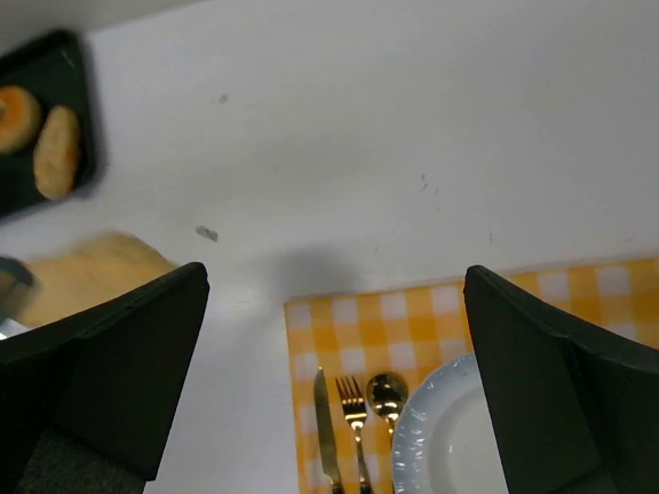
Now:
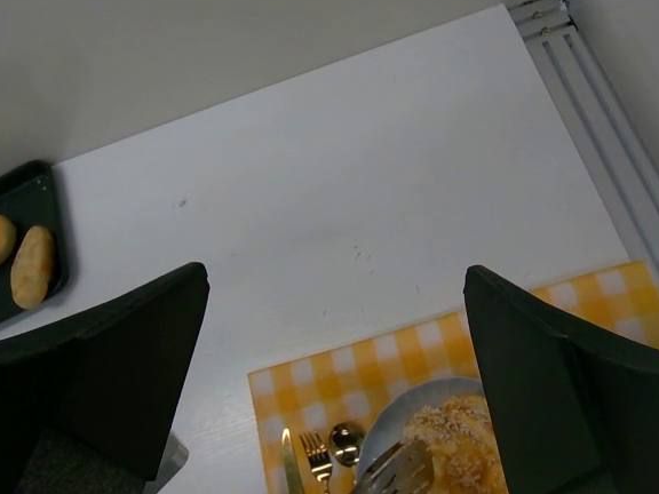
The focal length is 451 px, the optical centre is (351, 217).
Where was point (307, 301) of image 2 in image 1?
[357, 232]
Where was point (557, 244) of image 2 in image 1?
out of view
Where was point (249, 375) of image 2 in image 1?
[286, 305]
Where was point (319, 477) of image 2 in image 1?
[353, 425]
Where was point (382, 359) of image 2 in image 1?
[439, 312]
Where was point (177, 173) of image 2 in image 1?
[219, 61]
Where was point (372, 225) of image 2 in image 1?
[445, 153]
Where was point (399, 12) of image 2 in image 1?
out of view
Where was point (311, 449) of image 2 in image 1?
[347, 398]
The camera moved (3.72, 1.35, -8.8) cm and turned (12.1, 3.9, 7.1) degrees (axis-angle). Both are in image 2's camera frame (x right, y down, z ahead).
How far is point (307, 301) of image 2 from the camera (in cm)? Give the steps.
Match in image 1: (357, 232)
Lens distortion: small
Corrected for the turn = (357, 232) rotated by (-12.1, -3.9, -7.1) degrees = (334, 330)
Shift in y = 330 - 301 = 29 px
Pixels from centre = 330 - 217 = 113 px
Depth = (focal length * move down - pixels from centre * move ahead) / shift = (451 * 1.35 - 113 * (-8.8)) / 29 = (608.85 - (-994.4)) / 29 = 1603.25 / 29 = 55.3 cm
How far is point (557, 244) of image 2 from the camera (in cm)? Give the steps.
Match in image 1: out of view, so can't triangulate
Depth by eye: about 51.1 cm
